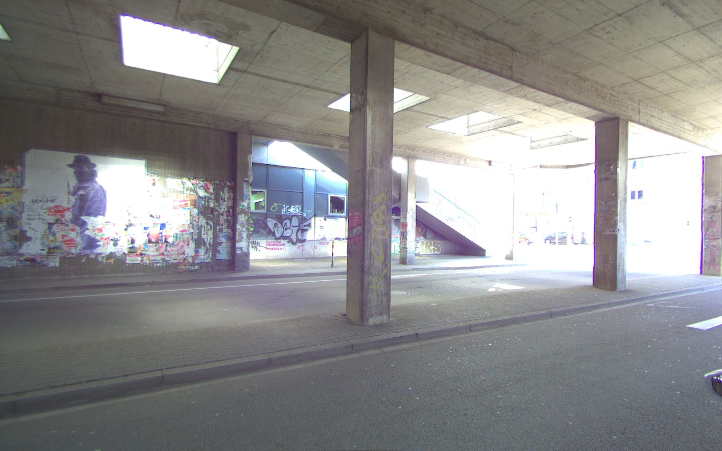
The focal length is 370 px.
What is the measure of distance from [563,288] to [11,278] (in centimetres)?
1363

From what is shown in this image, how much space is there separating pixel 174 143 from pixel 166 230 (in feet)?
8.46

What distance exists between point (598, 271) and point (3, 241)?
49.2 ft

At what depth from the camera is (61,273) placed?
10036mm

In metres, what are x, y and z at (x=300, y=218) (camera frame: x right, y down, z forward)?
(-2.94, -0.45, 17.29)

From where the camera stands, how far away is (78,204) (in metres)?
10.2

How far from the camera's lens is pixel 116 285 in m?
9.36

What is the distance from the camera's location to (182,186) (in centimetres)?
1156

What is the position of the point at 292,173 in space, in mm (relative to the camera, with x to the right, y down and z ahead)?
(-3281, -2428, 17063)

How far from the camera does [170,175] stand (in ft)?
37.4

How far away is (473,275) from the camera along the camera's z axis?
12.1 metres

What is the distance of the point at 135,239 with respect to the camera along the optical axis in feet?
35.8

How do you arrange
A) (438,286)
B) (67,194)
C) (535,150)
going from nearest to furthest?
(438,286), (67,194), (535,150)

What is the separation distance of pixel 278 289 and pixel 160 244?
4.89 meters

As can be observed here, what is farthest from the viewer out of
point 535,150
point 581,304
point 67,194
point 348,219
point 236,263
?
point 535,150

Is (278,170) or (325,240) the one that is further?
(325,240)

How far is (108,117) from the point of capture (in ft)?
34.8

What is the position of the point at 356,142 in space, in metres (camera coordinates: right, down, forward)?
(-0.11, -1.19, 5.34)

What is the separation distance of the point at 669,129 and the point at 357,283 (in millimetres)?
10837

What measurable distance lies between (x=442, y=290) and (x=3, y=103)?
1187 cm

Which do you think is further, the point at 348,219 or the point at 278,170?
the point at 278,170

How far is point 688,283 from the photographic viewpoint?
992cm

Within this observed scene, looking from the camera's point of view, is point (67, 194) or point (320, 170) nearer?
point (67, 194)
